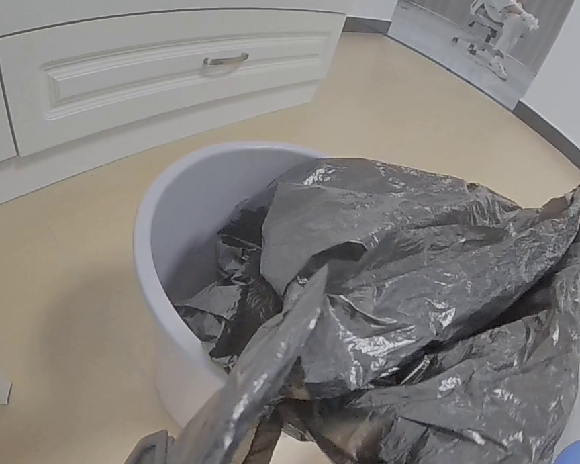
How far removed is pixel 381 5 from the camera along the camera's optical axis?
6.608 feet

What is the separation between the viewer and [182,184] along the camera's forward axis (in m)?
0.246

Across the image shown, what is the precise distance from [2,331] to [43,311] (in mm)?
58

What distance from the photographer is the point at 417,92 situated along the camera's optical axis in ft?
4.818

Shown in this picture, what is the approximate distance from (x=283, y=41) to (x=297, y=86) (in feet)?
0.593

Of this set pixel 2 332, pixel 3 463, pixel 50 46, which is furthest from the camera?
pixel 50 46

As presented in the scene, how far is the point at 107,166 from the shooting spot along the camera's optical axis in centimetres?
56.0

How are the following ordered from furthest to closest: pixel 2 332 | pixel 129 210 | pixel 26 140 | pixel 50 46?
pixel 129 210 > pixel 26 140 > pixel 50 46 > pixel 2 332

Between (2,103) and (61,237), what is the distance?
8.22 inches

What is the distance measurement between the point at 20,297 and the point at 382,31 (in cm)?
257.5

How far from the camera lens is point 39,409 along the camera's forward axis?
27.3 cm

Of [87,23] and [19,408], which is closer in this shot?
[19,408]

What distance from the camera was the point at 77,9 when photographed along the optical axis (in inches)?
13.45

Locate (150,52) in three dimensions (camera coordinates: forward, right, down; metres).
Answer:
(0.479, -0.199, -0.285)

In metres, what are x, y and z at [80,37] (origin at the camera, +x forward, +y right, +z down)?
(0.371, -0.257, -0.268)

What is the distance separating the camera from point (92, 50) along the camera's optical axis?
39.7 centimetres

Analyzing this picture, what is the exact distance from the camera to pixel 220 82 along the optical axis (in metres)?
0.649

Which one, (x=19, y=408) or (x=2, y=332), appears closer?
(x=19, y=408)

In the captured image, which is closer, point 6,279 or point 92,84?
point 6,279

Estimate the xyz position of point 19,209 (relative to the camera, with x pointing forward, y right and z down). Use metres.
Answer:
(0.430, -0.412, -0.043)

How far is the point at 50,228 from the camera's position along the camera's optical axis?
0.430m

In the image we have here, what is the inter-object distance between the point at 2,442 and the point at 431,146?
1.217 metres

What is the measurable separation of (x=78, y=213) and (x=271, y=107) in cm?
56.4
